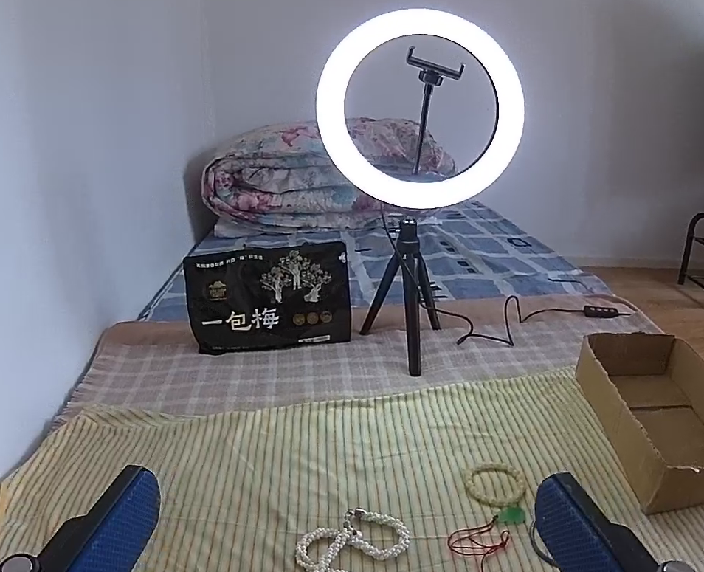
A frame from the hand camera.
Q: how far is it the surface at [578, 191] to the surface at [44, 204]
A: The 3D distance between the surface at [578, 191] and the surface at [44, 204] comes to 1998 mm.
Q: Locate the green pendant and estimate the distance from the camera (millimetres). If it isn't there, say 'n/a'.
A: [512, 516], 352 mm
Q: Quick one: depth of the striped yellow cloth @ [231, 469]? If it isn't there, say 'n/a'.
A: Relative to the camera, the striped yellow cloth @ [231, 469] sits at a depth of 420 mm.
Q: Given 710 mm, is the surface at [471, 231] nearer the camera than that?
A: No.
